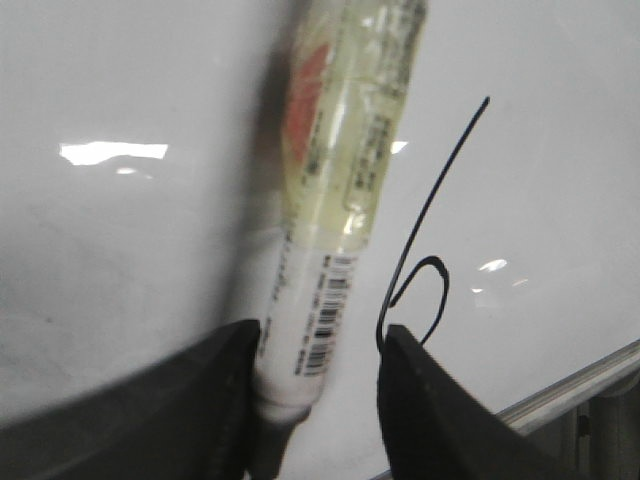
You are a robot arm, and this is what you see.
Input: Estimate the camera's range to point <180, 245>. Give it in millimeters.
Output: 143 millimeters.
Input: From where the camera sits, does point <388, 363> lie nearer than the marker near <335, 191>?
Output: No.
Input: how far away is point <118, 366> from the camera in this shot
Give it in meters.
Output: 0.140 meters.
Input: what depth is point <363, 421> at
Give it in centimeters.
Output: 19.8 centimeters.
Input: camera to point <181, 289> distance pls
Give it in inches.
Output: 5.7 inches.
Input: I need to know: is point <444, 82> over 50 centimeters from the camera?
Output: No.
